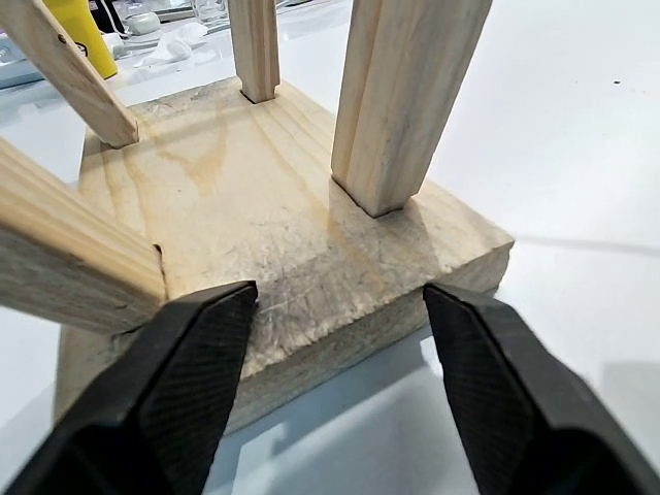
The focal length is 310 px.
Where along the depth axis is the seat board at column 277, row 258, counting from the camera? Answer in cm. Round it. 11
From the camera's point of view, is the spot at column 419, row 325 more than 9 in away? nope
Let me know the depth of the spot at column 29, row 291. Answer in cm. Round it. 7
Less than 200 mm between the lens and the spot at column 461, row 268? yep
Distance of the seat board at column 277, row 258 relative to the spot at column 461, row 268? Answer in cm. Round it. 6
